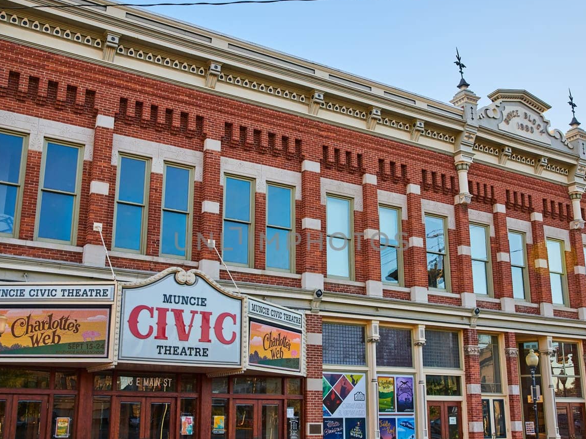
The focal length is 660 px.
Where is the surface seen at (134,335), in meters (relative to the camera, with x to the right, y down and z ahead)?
(-3.73, 2.73, 15.35)

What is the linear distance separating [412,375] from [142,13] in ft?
45.9

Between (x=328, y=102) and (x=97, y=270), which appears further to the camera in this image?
(x=328, y=102)

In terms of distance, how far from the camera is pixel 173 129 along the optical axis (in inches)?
757

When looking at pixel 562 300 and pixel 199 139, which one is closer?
pixel 199 139

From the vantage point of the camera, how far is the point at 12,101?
1711 centimetres

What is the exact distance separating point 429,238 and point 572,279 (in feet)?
25.1

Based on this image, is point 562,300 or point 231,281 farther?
point 562,300

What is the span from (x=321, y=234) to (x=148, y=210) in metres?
5.68

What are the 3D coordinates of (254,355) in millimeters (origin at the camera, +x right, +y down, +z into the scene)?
(-1026, 3600, 17224)

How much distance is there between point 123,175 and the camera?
60.1ft

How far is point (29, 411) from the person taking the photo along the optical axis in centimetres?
1540

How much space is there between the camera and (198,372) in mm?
17514

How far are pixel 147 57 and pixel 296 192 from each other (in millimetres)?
6061

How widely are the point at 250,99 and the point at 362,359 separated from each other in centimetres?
893

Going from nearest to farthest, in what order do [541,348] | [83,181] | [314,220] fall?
[83,181]
[314,220]
[541,348]

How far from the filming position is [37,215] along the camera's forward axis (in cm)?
1676

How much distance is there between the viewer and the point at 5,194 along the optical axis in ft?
54.4

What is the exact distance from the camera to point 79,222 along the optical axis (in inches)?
679

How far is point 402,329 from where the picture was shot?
21.9 metres

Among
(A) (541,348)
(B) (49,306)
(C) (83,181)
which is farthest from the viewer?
(A) (541,348)

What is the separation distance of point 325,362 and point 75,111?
10.3m

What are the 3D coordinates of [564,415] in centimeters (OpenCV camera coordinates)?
(1041, 751, 2501)
